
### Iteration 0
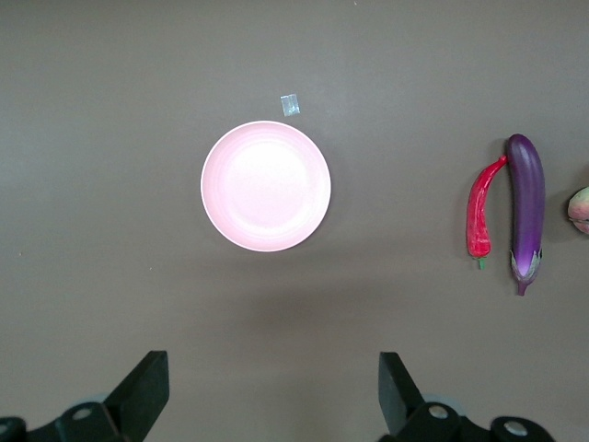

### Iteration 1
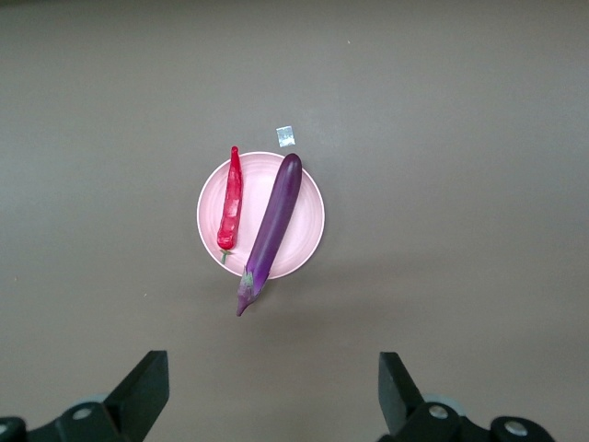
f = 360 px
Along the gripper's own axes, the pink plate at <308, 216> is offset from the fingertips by 2.7 cm right, 4.0 cm up and 39.8 cm forward.
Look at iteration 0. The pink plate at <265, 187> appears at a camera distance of 55.5 cm.
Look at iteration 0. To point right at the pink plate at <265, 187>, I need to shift 4.0 cm left and 8.6 cm up.
